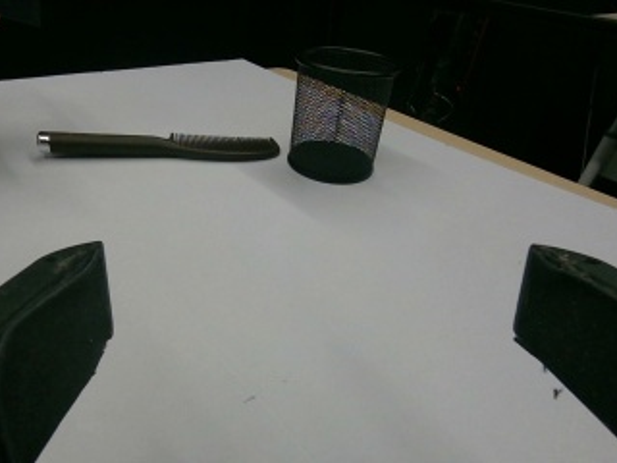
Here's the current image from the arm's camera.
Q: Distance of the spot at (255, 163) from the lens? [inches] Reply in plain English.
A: 15.5 inches, roughly.
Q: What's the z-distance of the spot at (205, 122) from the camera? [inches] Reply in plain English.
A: Close to 18.0 inches.
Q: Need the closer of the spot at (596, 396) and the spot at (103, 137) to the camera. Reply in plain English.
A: The spot at (596, 396), by the look of it.
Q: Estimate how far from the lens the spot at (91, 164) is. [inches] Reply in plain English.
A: It's 13.8 inches away.
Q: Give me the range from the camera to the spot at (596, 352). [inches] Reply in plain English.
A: It's 2.8 inches away.
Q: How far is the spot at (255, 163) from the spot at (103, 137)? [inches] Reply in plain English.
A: Roughly 5.4 inches in a straight line.
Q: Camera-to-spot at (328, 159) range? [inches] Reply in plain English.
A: It's 14.5 inches away.
